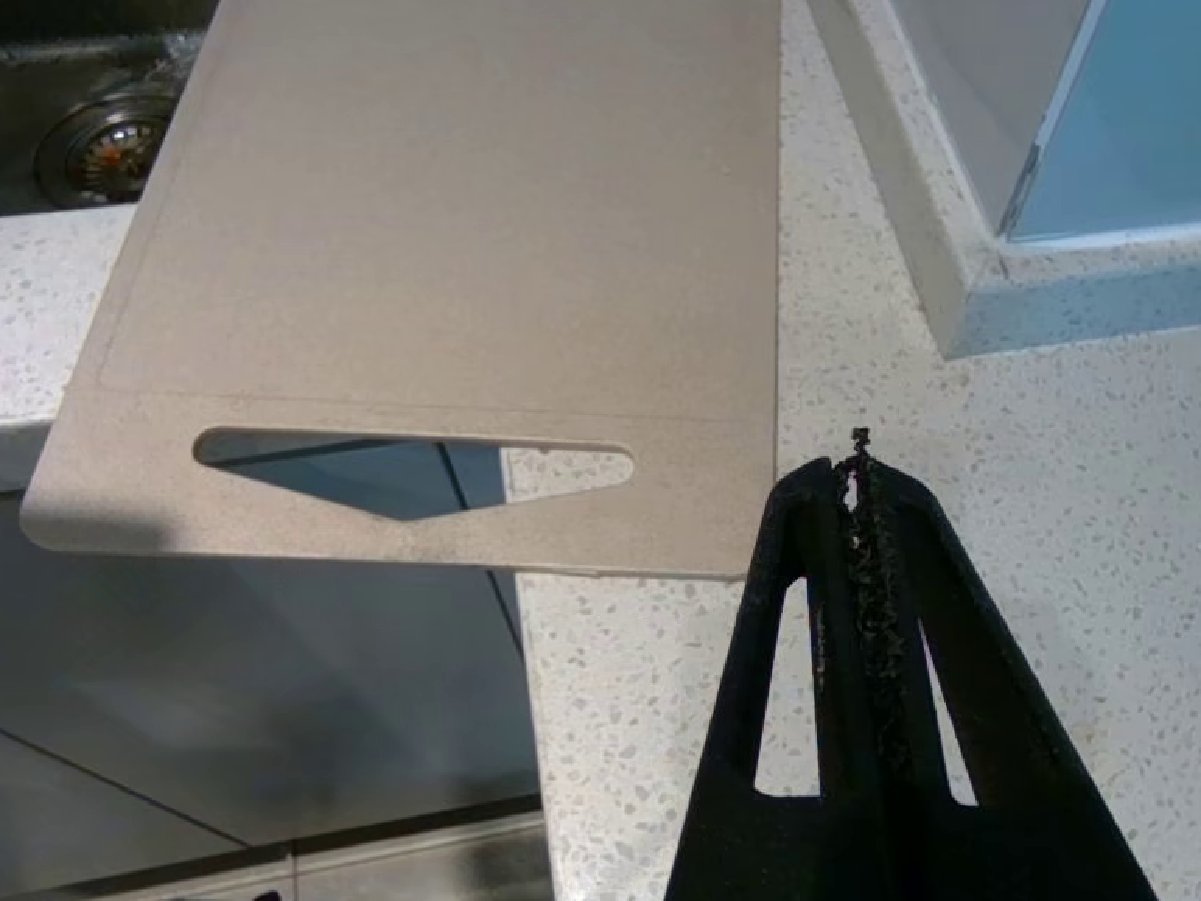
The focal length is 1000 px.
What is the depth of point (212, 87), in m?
0.425
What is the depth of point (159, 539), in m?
0.337
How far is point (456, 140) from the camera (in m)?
0.426
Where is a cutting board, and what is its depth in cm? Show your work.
Pixel: (448, 255)
Endpoints: (119, 259), (775, 271)
Span in pixels = √((775 − 119)² + (271 − 259)²) = 656 px
Physical span ≈ 25.6 cm
Distance from the camera = focal length × physical span / span in pixels = 1000 × 25.6 / 656 = 39.0 cm
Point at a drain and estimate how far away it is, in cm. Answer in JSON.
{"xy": [97, 154], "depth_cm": 68.1}
